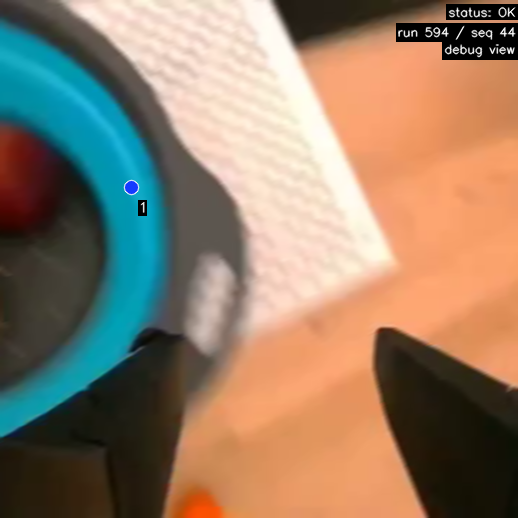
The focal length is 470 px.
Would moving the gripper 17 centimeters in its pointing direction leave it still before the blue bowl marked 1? no
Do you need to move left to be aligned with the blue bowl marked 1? yes
